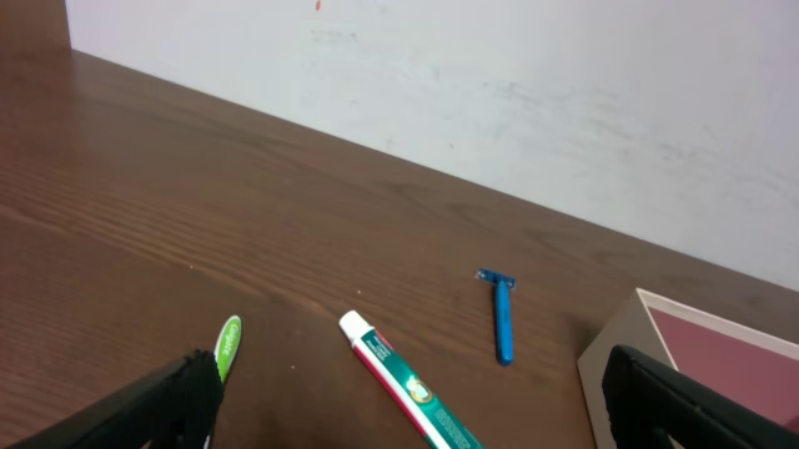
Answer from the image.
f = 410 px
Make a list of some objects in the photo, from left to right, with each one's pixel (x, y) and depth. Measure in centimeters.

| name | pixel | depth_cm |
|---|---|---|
| toothpaste tube | [427, 412] | 25.7 |
| blue razor | [503, 283] | 39.2 |
| cardboard box | [757, 371] | 32.4 |

